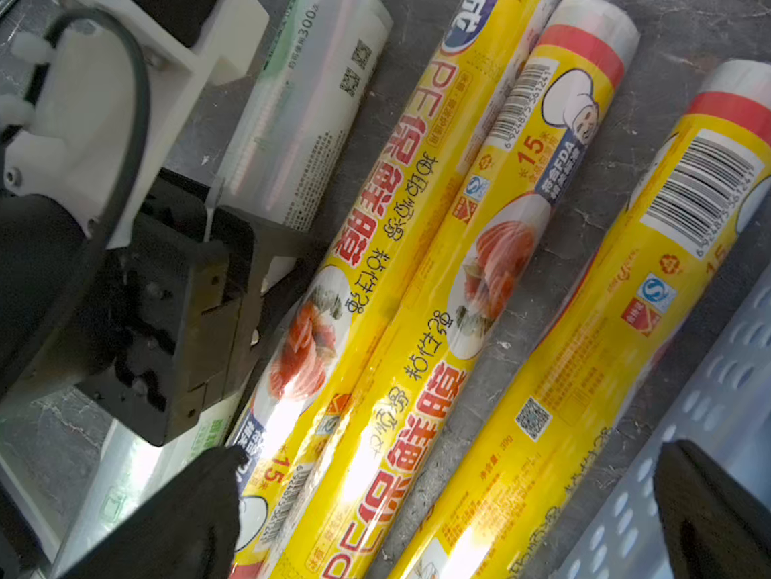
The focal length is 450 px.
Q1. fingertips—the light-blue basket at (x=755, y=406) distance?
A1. Approx. 80mm.

